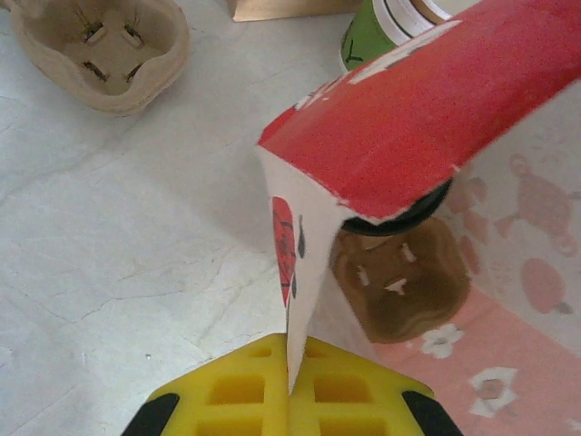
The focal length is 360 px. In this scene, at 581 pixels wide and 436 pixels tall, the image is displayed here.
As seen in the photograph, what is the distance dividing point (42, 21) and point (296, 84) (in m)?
0.214

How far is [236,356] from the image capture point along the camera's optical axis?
7.7cm

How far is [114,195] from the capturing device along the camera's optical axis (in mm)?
310

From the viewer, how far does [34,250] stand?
29.2 centimetres

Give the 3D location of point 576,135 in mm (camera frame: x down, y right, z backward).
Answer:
(-35, 121, -147)

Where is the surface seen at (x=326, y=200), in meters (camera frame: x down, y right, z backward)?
(-0.003, 0.007, -0.063)

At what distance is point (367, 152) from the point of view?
0.064 m

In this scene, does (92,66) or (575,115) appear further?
(92,66)

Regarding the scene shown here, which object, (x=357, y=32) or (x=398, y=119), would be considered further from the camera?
(x=357, y=32)

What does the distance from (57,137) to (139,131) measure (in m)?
0.066

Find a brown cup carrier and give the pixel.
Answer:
(399, 282)

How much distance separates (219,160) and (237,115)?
4.7cm

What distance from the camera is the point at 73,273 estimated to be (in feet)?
0.981

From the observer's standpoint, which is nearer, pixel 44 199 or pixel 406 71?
pixel 406 71

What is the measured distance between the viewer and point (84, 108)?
1.007 feet

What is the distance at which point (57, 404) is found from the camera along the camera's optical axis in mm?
292

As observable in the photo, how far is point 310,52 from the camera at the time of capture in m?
0.365

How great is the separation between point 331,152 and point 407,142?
0.016 metres
